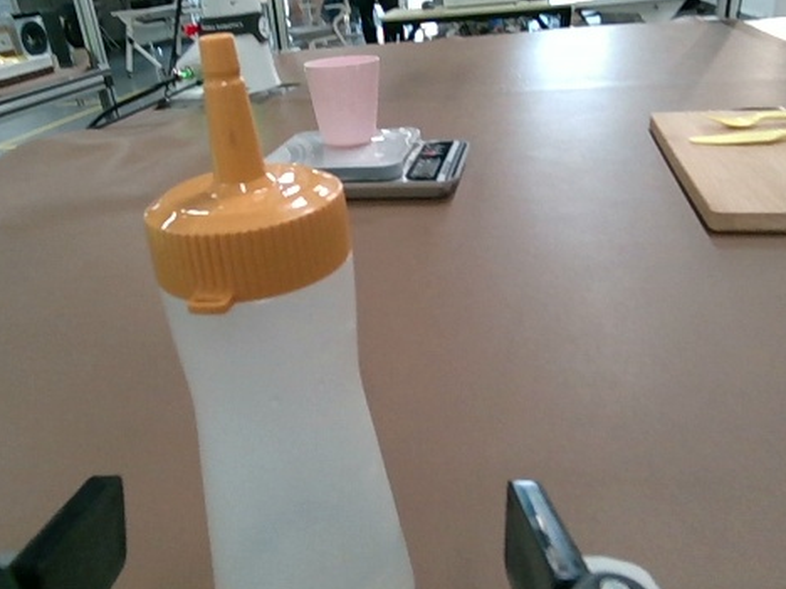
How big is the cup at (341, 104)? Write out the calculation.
Real size ≈ 8.8 cm
Edge pixels: (341, 57), (341, 146)
Size in pixels = 146 - 57 = 89 px
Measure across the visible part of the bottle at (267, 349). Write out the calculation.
Real size ≈ 4.8 cm
Edge pixels: (181, 365), (355, 333)
Size in pixels = sqrt((355 - 181)^2 + (365 - 333)^2) = 177 px
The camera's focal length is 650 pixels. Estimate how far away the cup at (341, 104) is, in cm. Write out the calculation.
Depth = focal length * real size / size in pixels = 650 * 8.8 / 89 = 64.3 cm
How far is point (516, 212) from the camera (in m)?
0.562
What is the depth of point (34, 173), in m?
0.852
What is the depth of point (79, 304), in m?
0.482
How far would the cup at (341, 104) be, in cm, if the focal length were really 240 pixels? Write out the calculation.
Depth = focal length * real size / size in pixels = 240 * 8.8 / 89 = 23.7 cm
